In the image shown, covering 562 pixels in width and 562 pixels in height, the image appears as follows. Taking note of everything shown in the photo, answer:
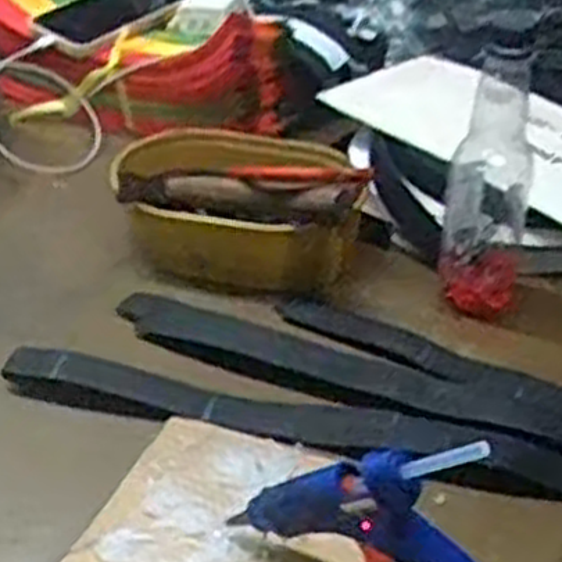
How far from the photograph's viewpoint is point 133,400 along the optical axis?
0.66 m

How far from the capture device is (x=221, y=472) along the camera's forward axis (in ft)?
1.99

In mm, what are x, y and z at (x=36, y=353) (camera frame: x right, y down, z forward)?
(-159, 48, 676)

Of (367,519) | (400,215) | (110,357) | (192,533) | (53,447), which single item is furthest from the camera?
(400,215)

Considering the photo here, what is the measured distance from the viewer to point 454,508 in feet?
1.95

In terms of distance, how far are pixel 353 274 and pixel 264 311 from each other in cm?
8.5

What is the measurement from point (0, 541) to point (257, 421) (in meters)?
0.17

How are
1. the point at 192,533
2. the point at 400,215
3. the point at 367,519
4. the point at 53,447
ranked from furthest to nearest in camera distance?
the point at 400,215, the point at 53,447, the point at 192,533, the point at 367,519

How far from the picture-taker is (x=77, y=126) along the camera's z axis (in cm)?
98.4

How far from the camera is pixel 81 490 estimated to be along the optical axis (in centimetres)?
60.0

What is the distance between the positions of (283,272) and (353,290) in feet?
0.19

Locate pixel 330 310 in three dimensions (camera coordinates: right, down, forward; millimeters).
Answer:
(36, 22, 743)

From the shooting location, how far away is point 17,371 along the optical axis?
0.67m

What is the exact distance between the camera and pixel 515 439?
0.61 m

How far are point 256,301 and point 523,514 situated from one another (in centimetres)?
25.4

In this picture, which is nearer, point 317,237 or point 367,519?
point 367,519

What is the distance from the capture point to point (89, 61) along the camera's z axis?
0.94 m

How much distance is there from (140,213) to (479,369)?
0.27 m

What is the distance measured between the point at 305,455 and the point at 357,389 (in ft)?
0.24

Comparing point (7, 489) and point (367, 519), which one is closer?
point (367, 519)

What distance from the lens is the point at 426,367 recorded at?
0.68 meters

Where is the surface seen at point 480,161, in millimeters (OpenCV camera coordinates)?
(138, -81, 723)

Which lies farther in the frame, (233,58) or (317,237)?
(233,58)
